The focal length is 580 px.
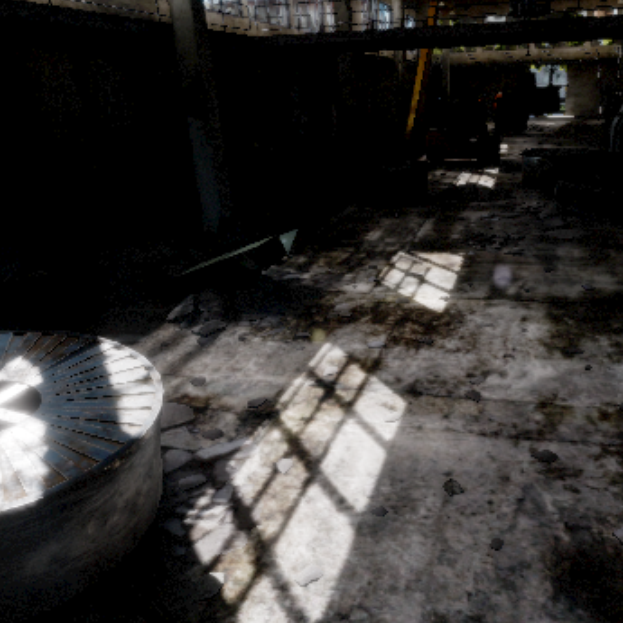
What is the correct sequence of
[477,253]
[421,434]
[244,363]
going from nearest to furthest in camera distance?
[421,434]
[244,363]
[477,253]

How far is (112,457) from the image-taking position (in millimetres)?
3532

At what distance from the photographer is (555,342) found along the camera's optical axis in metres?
6.29

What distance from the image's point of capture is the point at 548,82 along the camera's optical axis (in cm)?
6370

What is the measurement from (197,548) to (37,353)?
6.12ft

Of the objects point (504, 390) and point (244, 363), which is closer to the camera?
point (504, 390)

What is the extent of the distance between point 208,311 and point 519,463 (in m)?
4.81

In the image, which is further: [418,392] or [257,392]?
[257,392]

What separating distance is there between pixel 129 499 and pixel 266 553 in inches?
36.5

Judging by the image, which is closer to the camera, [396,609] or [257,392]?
[396,609]

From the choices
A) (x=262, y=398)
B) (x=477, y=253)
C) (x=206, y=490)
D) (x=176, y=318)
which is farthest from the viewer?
(x=477, y=253)

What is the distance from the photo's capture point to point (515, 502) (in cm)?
396

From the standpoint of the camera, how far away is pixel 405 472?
445 cm

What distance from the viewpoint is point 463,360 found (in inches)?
241

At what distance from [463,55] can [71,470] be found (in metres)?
48.5

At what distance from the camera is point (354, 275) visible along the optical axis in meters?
9.24

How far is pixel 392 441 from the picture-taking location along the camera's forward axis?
486cm

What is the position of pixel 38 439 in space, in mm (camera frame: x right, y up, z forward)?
(-1563, -754, 3675)

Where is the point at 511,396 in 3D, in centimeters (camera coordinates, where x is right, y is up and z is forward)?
(193, -82, 530)

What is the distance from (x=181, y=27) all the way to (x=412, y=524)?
1056cm

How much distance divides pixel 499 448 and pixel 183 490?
98.4 inches

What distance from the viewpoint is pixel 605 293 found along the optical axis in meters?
7.53

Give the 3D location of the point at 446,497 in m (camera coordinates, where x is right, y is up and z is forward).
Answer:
(1.00, -1.36, 4.12)
